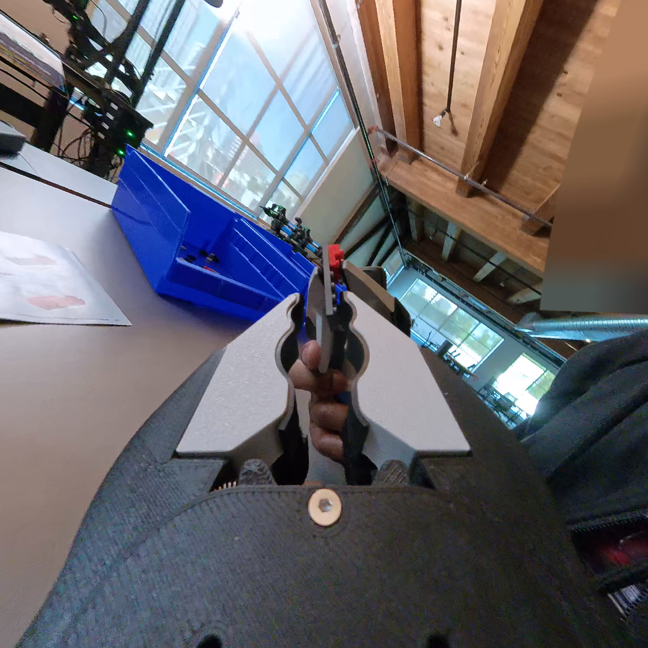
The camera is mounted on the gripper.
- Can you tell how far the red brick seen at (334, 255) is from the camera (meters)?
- I'd say 0.154 m.
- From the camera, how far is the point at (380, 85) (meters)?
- 3.726 m or so.
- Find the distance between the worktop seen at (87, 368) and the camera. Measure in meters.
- Close to 0.183 m.
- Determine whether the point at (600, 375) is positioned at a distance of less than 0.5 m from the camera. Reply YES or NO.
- YES.
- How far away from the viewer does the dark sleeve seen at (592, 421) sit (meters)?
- 0.195 m.
